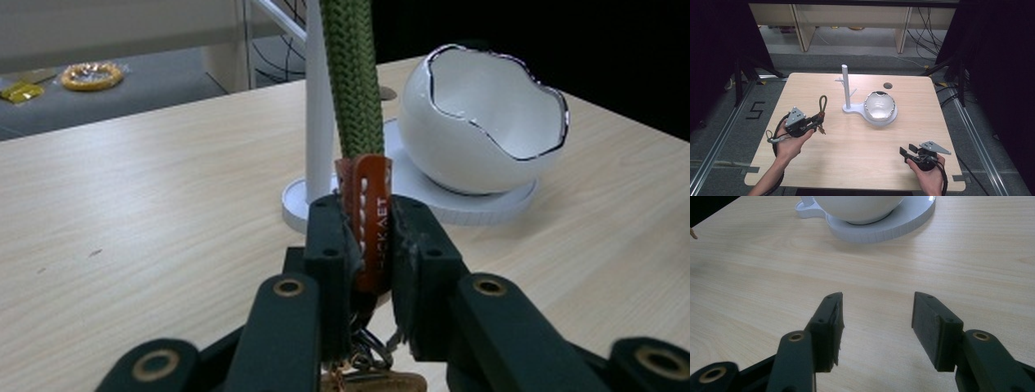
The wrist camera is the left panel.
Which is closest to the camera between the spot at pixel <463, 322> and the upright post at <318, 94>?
The spot at pixel <463, 322>.

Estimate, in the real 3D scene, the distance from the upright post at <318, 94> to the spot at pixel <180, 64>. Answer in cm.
231.5 cm.

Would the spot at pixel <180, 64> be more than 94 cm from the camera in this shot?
Yes.

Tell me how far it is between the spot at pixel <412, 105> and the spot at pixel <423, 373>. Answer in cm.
19.3 cm.

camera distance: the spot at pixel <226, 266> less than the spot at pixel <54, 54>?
Yes.

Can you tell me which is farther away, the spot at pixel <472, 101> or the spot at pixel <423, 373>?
The spot at pixel <472, 101>.

